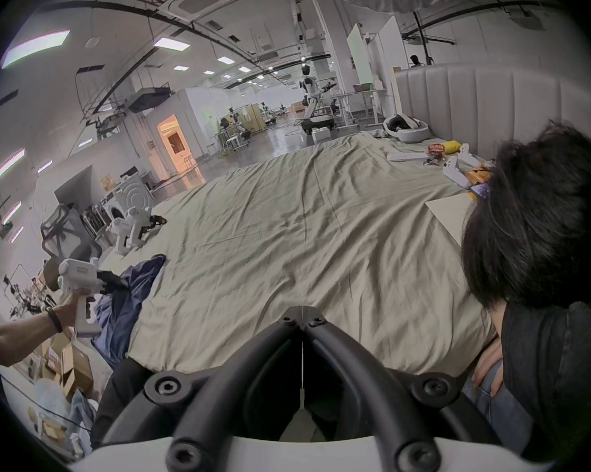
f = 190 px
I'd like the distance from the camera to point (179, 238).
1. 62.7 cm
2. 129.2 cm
1.
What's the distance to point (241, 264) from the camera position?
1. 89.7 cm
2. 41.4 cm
2.
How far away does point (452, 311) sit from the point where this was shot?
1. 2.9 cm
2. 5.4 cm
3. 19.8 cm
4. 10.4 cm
3.
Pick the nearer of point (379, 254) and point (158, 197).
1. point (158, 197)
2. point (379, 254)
2.
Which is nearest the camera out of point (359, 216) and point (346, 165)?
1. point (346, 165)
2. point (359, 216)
2.
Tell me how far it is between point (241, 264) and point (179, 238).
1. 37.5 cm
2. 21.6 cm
1.
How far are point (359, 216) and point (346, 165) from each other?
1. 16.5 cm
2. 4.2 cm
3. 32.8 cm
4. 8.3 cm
3.
